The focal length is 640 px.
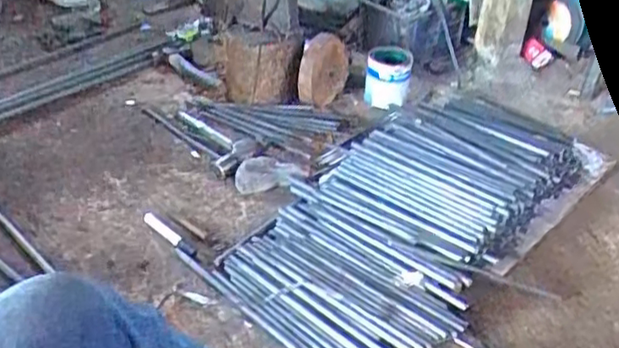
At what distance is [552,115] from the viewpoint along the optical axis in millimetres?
1595

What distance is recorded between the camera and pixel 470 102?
5.494 feet

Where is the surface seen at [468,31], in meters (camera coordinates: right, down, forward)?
(0.443, -0.397, 1.779)

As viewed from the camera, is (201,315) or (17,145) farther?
(17,145)

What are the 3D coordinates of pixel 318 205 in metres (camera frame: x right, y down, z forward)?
(0.017, 0.059, 1.195)

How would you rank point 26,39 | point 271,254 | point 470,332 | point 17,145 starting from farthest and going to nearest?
point 26,39 > point 17,145 > point 271,254 > point 470,332

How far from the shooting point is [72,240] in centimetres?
117.7

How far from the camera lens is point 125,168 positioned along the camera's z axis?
1.215 m

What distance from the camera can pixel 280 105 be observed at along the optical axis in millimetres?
1453

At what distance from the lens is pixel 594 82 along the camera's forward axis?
5.561ft

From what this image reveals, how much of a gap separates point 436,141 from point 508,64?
2.123 feet

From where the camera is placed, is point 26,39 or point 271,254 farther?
point 26,39

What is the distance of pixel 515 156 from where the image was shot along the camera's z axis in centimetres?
124.3

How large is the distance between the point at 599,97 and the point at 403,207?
0.785 meters

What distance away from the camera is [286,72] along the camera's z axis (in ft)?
4.731

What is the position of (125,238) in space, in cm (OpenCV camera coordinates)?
(-33.9, 11.9, 117.5)

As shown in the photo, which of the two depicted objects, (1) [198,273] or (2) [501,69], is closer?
(1) [198,273]

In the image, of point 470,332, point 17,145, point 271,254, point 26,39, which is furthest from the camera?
point 26,39

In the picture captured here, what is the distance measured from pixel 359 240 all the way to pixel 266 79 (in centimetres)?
50.4

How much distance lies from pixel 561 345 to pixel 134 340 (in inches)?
28.69

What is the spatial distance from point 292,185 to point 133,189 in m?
0.314

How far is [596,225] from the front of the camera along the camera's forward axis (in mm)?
1242

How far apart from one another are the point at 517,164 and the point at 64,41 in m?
1.209
